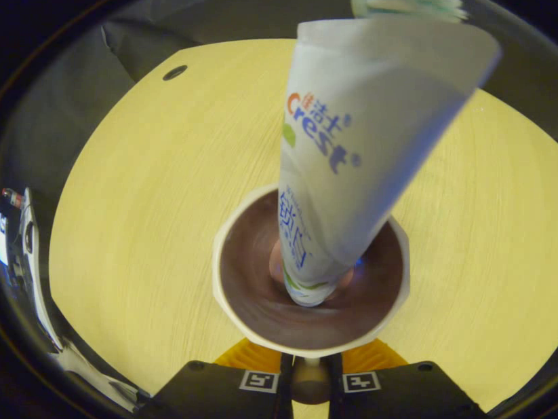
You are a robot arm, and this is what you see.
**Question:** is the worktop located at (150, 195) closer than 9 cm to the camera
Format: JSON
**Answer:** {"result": false}

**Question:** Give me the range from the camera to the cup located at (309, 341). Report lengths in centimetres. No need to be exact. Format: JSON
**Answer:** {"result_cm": 7}

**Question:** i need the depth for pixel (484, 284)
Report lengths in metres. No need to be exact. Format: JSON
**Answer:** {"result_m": 0.13}

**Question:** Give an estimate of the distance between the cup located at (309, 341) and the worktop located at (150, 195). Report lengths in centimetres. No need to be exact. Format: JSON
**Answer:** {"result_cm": 22}

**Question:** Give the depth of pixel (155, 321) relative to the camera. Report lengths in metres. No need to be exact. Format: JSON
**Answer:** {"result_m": 0.17}

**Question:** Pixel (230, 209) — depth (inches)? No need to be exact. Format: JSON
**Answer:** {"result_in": 7}

